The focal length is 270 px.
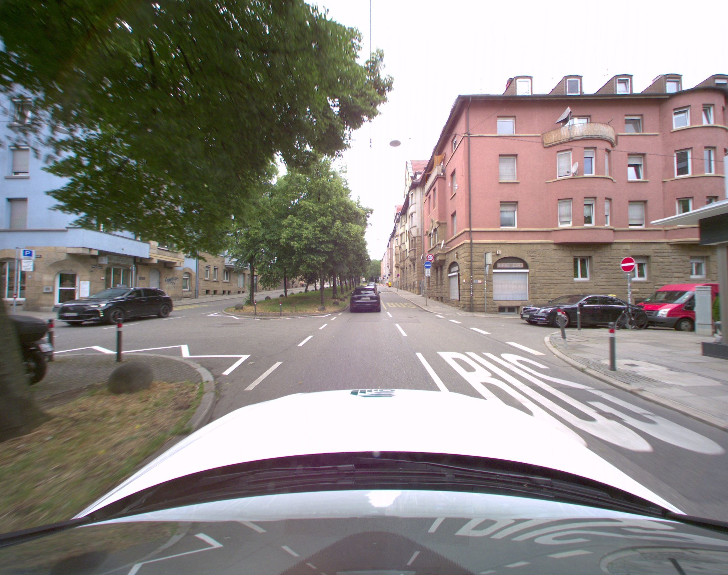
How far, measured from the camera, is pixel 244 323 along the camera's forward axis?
38.7 ft

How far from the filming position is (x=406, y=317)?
588 inches

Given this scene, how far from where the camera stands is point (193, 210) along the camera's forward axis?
4549 millimetres

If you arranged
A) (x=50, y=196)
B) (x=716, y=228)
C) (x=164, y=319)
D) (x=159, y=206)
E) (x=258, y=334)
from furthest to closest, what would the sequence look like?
1. (x=164, y=319)
2. (x=258, y=334)
3. (x=716, y=228)
4. (x=159, y=206)
5. (x=50, y=196)

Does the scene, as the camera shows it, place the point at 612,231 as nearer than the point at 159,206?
No

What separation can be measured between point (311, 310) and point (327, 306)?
1598 mm

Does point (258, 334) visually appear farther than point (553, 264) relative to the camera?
No

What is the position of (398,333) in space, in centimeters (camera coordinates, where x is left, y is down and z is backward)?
(-99, 158, -903)

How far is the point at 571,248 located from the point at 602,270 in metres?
2.46

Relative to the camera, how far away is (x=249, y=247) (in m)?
18.0

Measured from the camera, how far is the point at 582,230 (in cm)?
1771

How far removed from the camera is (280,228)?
18221 mm

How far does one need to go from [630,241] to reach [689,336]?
13.4 m

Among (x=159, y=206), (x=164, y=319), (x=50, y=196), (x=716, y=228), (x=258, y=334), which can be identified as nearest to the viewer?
(x=50, y=196)

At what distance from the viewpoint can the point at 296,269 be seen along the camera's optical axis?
18.1m

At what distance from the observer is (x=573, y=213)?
707 inches

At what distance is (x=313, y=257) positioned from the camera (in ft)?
55.9

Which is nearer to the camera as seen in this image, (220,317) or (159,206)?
(159,206)

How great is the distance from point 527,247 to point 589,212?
4545 millimetres

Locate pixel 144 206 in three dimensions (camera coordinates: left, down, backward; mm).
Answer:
(3623, -1263, -4392)

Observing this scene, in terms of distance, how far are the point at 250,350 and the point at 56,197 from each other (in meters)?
4.28

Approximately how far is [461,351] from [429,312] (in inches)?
476

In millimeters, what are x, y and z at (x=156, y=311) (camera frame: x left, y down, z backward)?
(10717, 1270, -13753)
